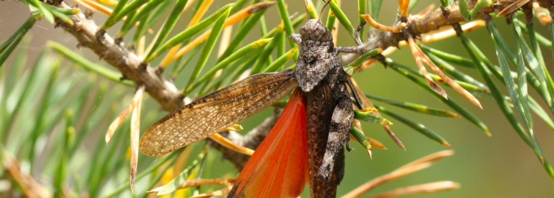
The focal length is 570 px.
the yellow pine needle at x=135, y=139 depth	3.3 inches.
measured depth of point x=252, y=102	3.4 inches.
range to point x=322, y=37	3.4 inches.
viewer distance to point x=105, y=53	3.6 inches.
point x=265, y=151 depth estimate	3.3 inches.
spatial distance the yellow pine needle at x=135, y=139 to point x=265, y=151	0.8 inches.
